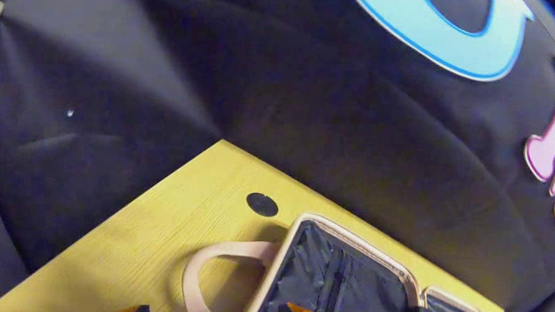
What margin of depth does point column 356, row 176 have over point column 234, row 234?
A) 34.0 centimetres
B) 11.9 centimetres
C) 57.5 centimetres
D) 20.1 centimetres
B) 11.9 centimetres
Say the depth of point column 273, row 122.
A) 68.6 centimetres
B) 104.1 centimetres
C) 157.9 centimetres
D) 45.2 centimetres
D) 45.2 centimetres
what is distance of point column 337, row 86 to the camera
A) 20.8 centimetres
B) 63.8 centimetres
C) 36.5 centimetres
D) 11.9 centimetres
C) 36.5 centimetres
